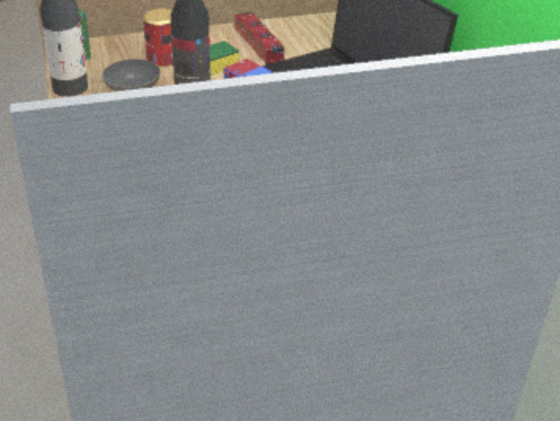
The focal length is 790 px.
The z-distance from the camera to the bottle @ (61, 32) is 1.53 meters.
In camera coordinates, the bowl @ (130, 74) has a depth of 1.68 meters.
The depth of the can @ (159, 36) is 1.68 meters.
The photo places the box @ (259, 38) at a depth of 1.77 meters.
